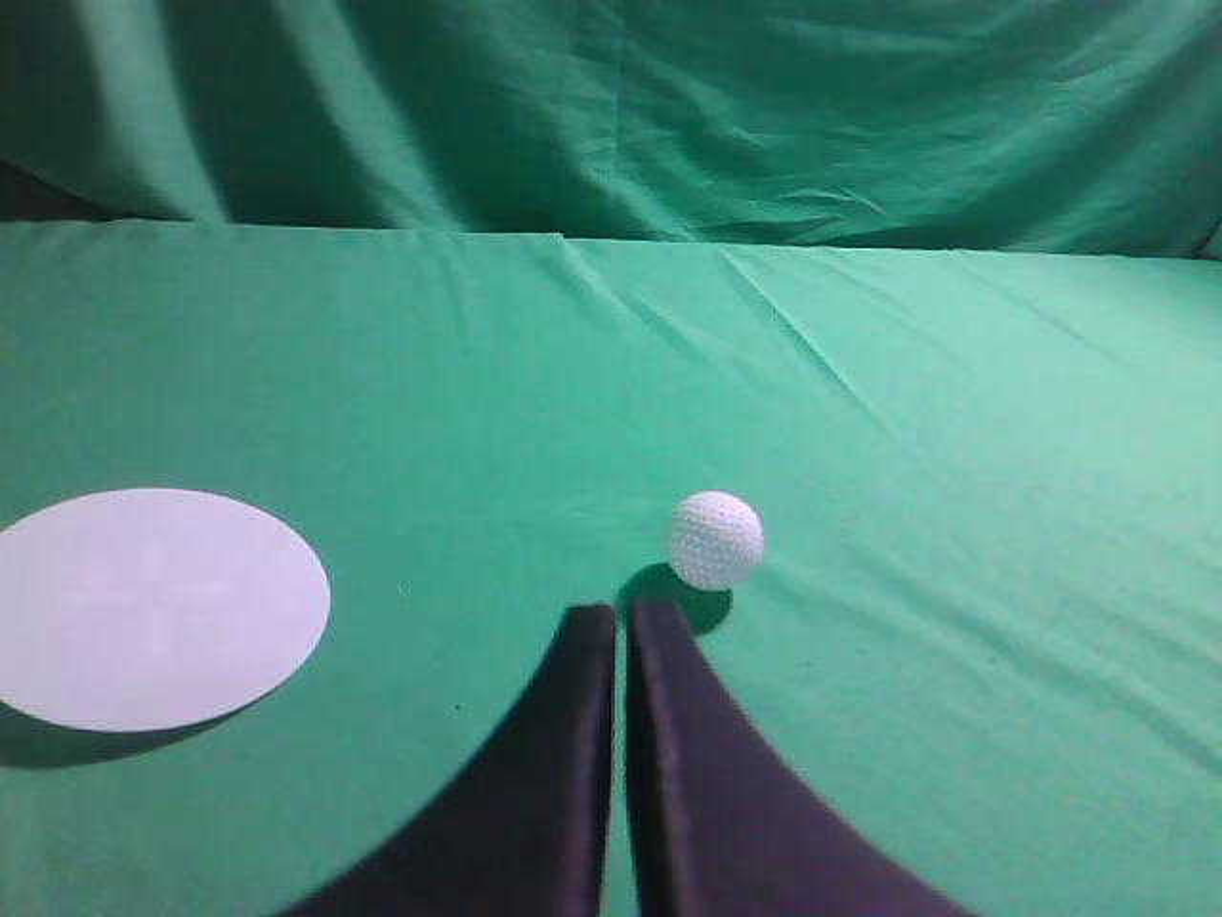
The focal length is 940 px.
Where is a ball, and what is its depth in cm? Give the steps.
Pixel: (715, 545)
Endpoints: (716, 491), (716, 589)
Span in pixels = 589 - 491 = 98 px
Actual span ≈ 3.9 cm
Distance = focal length * actual span / span in pixels = 940 * 3.9 / 98 = 37.4 cm
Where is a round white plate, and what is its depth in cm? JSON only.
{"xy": [159, 610], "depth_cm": 33.0}
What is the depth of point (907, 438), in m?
0.526
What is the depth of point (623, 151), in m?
0.760
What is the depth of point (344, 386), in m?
0.496
